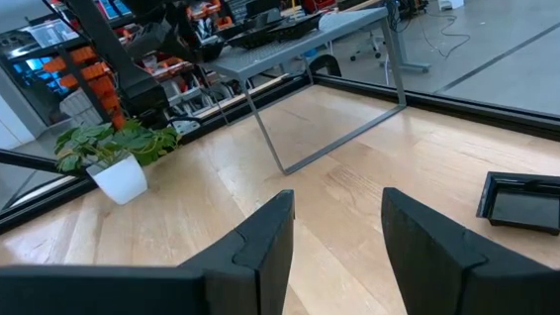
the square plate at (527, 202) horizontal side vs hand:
right
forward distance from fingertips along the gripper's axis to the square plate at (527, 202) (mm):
137
